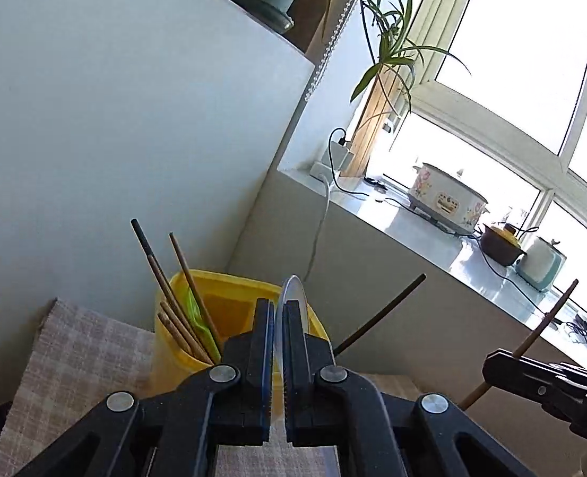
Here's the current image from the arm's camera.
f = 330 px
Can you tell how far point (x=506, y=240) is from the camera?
88.5 centimeters
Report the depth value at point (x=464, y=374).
49.1 centimeters
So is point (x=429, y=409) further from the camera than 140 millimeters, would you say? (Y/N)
N
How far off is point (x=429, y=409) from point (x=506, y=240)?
104.0 centimeters
